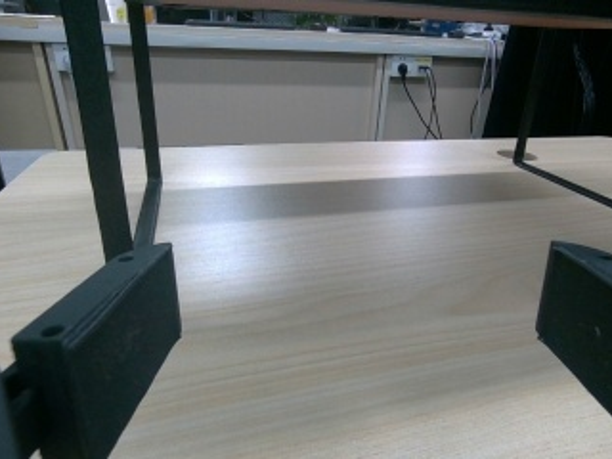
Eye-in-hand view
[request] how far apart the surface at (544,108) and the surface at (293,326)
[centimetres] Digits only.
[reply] 124.2
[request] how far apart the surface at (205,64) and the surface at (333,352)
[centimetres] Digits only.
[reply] 122.5
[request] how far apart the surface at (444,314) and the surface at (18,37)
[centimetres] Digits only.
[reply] 136.8
